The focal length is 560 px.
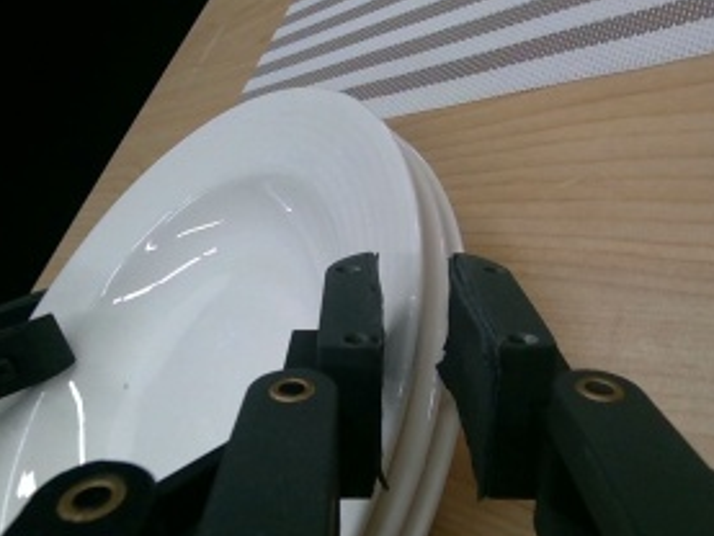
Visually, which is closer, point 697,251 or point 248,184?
point 697,251

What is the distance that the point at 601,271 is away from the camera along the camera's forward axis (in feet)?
0.48

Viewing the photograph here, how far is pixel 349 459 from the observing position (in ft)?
0.26

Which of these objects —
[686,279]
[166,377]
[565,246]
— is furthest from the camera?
[166,377]

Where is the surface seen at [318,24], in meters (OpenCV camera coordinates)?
(-0.024, -0.150, 0.345)

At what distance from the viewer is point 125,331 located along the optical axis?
0.23 meters

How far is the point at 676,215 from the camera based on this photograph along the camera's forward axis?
139mm

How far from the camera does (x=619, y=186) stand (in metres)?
0.15

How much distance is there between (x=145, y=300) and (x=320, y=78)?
15.2 cm

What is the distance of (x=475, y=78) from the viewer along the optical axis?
21.8cm

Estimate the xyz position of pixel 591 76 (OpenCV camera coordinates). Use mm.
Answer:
(77, -63, 180)

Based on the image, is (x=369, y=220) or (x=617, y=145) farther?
(x=617, y=145)

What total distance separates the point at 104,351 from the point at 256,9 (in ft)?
1.02

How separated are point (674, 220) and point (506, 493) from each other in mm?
96

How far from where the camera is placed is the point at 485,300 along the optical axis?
84 millimetres

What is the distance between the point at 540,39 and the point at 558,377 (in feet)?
0.56

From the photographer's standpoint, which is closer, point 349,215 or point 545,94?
point 349,215

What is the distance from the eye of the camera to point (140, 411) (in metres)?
0.22

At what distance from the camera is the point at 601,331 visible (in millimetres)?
138

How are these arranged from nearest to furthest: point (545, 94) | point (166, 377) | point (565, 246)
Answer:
point (565, 246) → point (545, 94) → point (166, 377)

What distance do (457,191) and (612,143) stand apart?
0.05 metres

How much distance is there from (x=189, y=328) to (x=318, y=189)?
93 mm

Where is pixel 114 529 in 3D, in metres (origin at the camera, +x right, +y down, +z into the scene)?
(-0.022, 0.024, 0.052)
